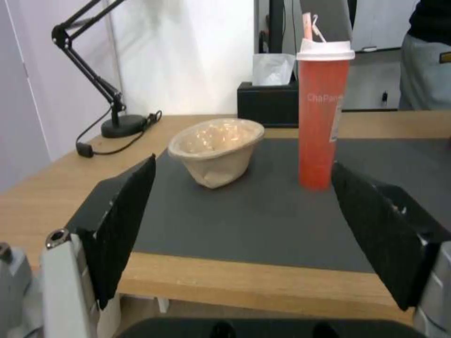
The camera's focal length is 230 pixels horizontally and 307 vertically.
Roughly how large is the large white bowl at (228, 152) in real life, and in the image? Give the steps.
Actual span ~ 13.2 cm
Edge pixels: (199, 124), (245, 169)
Span in the image = sqrt((245 - 199)**2 + (169 - 124)**2) = 64 px
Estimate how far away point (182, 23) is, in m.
0.820
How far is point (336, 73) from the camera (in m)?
0.340
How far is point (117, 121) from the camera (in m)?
0.772
